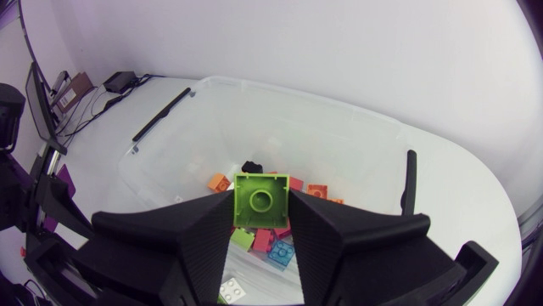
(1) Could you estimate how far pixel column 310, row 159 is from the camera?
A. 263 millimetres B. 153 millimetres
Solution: A
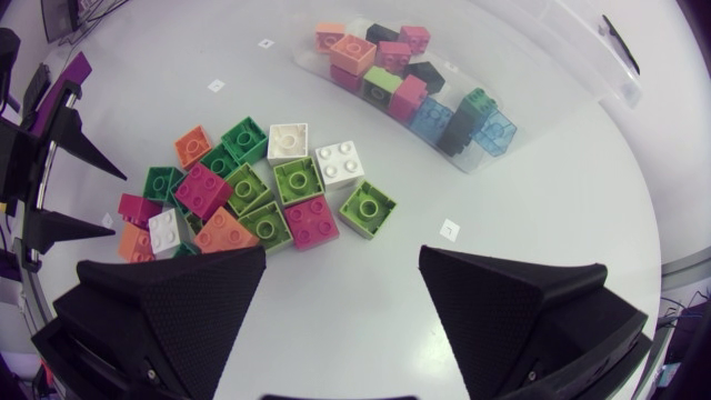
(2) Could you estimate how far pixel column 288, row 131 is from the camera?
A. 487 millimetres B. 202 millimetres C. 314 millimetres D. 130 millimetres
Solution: B
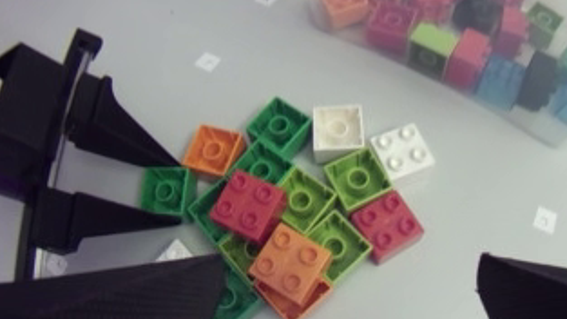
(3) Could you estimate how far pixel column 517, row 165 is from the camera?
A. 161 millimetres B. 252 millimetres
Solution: B
